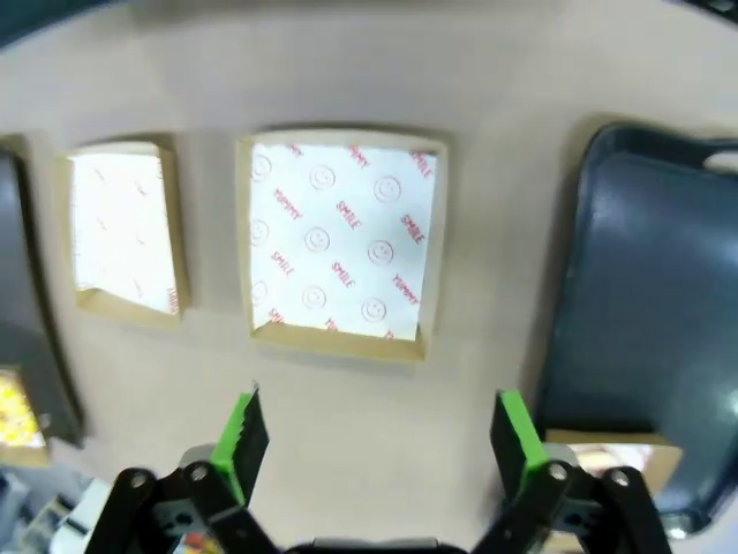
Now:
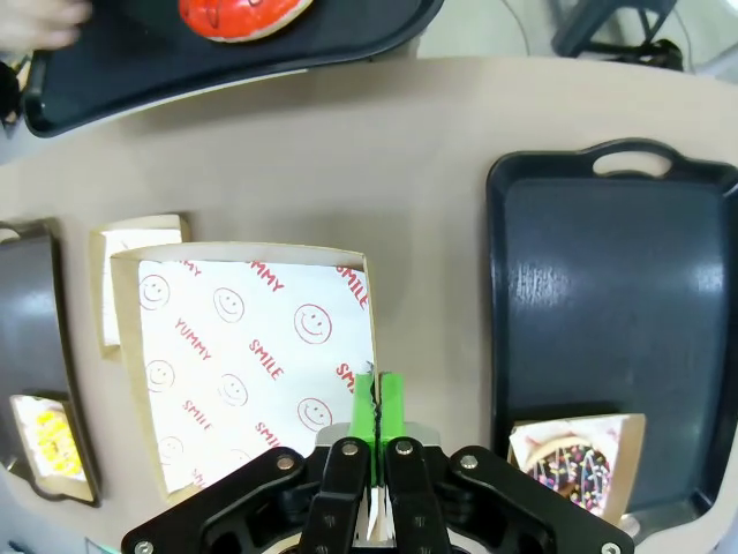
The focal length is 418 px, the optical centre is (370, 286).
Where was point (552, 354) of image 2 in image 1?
[606, 368]
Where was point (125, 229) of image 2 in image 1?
[96, 154]
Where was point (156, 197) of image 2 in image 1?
[132, 115]
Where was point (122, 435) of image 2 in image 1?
[104, 383]
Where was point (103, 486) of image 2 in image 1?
[85, 426]
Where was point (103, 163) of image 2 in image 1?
[71, 70]
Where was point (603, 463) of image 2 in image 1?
hidden
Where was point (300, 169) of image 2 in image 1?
[325, 90]
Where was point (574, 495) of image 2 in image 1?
hidden
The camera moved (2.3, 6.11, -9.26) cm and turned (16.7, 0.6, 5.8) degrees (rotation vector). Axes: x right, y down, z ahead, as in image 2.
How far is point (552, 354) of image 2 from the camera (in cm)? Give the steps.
Match in image 1: (606, 368)
Lens distortion: too large to triangulate
Estimated depth ≈ 34.8 cm
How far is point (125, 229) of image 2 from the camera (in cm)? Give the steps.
Match in image 1: (96, 154)
Lens distortion: too large to triangulate
Estimated depth ≈ 39.3 cm
